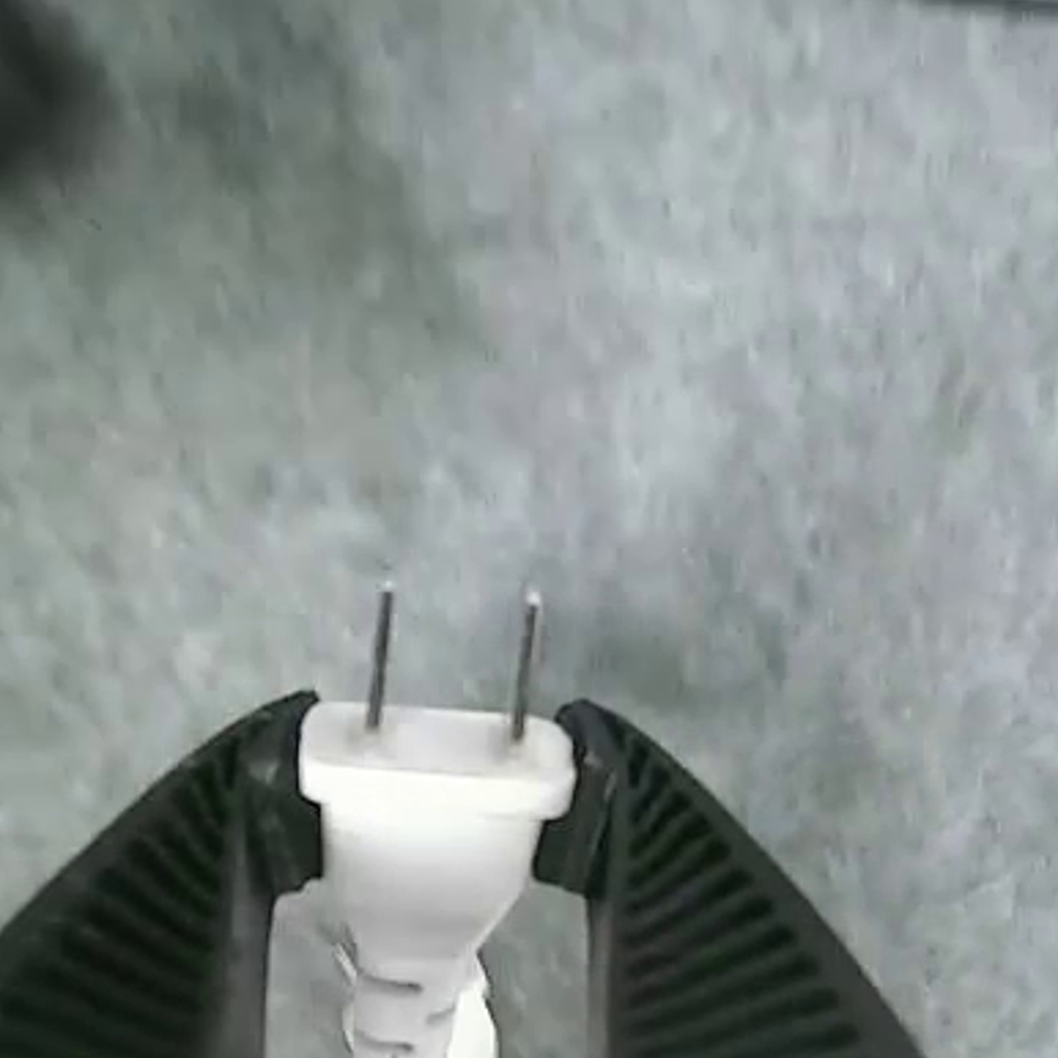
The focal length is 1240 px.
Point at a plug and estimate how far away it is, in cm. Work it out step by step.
Position in the image: (434, 796)
Edges: (324, 856), (562, 812)
Apparent span = sqrt((562 - 324)^2 + (856 - 812)^2) = 242 px
True span: about 2.3 cm
Depth = focal length * true span / apparent span = 1240 * 2.3 / 242 = 11.8 cm
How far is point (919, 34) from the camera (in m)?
0.224
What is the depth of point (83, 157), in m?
0.185
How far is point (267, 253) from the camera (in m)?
0.194
